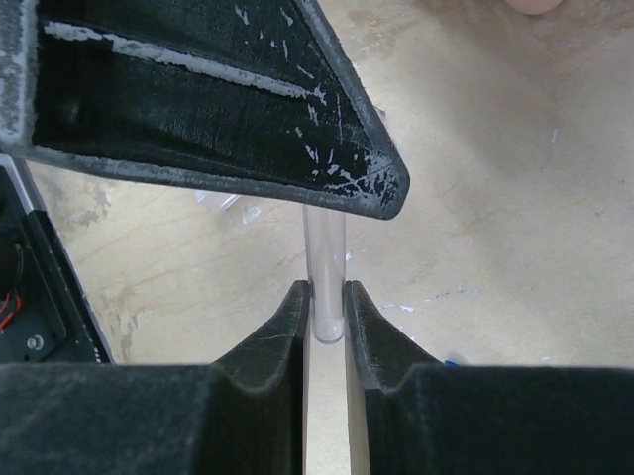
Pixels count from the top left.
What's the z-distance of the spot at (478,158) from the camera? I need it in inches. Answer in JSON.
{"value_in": 10.7}
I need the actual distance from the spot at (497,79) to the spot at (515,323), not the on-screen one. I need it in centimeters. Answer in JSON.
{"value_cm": 15.4}
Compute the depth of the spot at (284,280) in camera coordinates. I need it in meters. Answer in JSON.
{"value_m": 0.318}
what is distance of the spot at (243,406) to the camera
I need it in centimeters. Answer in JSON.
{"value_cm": 4.4}
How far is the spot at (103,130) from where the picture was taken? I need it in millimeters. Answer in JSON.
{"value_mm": 85}
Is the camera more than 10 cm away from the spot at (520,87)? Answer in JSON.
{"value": true}
